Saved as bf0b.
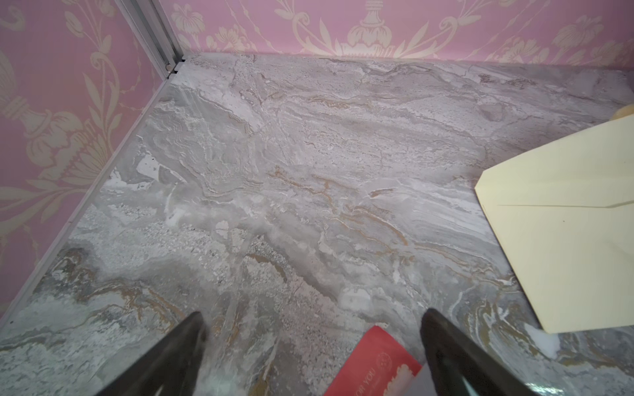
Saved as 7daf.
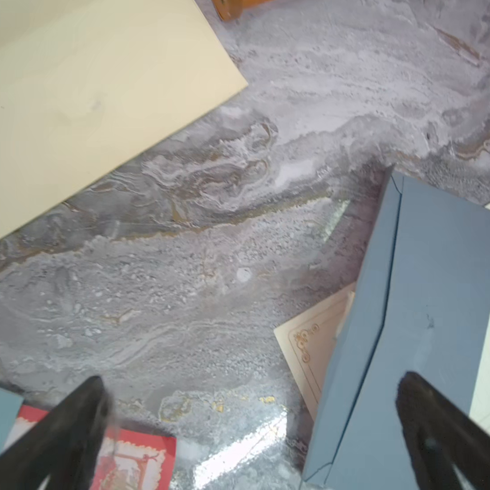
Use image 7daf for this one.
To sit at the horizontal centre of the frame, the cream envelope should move right.
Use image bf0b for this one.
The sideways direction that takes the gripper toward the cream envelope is right.
